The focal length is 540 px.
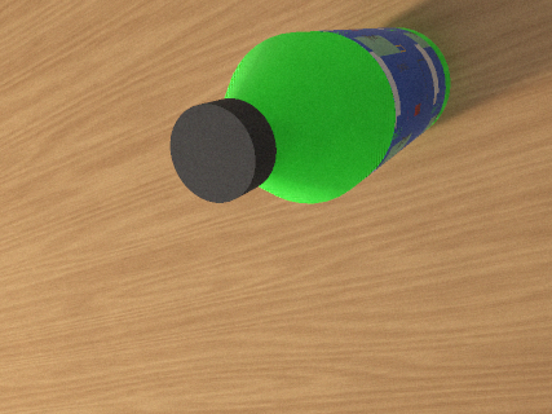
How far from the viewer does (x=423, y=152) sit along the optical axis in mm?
332

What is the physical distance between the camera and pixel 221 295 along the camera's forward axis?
0.445 meters

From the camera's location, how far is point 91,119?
0.453m

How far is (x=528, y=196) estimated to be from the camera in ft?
1.019

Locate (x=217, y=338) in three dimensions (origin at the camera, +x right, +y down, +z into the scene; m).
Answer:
(-0.048, 0.109, 0.461)

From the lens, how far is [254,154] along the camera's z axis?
15.6cm

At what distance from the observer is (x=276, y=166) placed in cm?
17.7

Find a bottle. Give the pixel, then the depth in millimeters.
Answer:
(312,114), 180 millimeters

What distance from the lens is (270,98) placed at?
0.176 m

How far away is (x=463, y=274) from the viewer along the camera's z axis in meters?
0.344

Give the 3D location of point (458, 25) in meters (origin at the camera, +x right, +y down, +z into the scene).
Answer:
(0.104, -0.103, 0.301)
